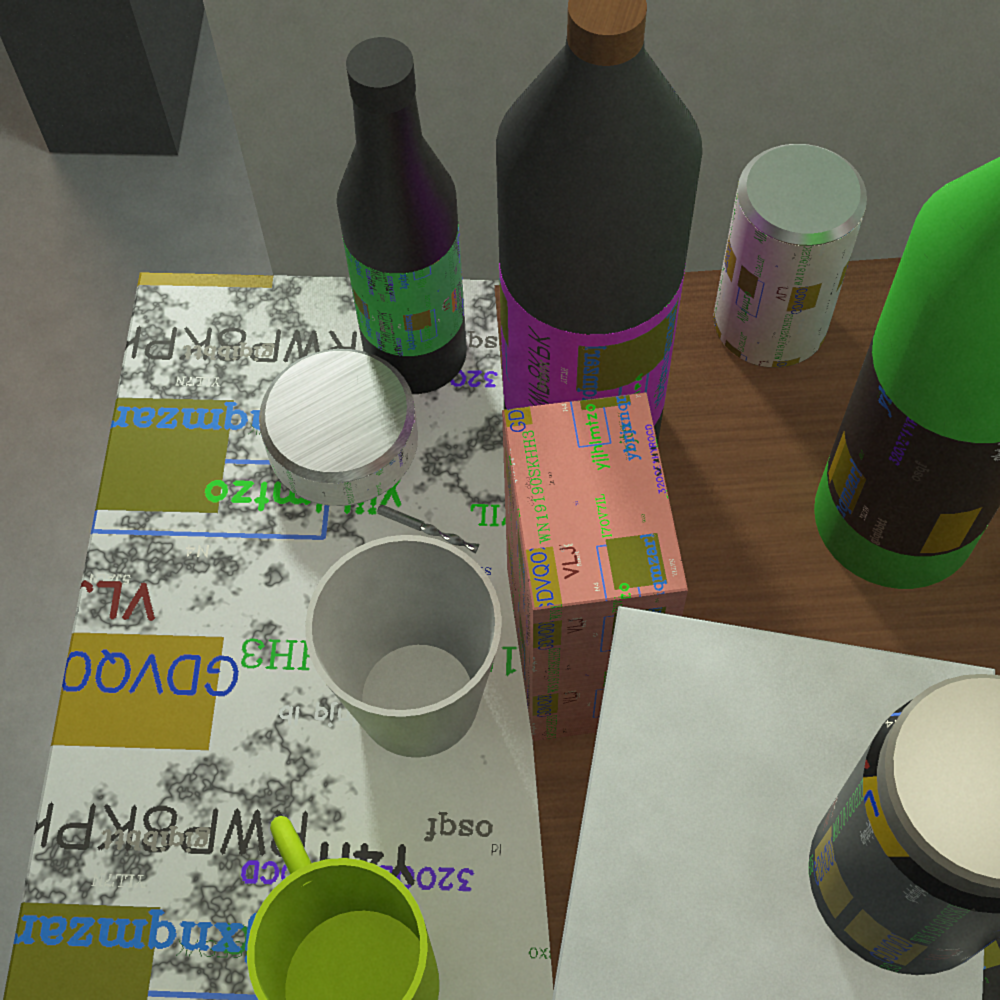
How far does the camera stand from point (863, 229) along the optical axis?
1.273 m

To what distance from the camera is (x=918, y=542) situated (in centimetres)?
73.7

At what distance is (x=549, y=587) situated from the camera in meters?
0.606

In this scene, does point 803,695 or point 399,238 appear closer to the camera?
point 803,695

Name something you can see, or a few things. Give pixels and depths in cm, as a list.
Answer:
- cup (406, 640): 76.7 cm

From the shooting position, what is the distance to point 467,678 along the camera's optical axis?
2.501ft

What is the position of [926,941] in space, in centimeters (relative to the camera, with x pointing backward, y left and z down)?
(-46.1, -13.3, 13.7)

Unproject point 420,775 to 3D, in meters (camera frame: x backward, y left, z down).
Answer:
(-0.743, 0.040, 0.138)

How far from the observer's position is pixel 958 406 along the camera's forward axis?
24.72 inches

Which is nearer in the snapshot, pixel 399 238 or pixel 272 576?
pixel 399 238

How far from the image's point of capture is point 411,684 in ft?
2.498

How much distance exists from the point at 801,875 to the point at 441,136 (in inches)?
31.63

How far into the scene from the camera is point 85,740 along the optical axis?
0.755 metres

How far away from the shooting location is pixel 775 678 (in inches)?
22.13

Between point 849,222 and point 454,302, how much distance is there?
0.686ft

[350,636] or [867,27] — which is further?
[867,27]

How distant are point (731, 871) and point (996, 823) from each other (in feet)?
0.448

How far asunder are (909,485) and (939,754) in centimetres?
29.3
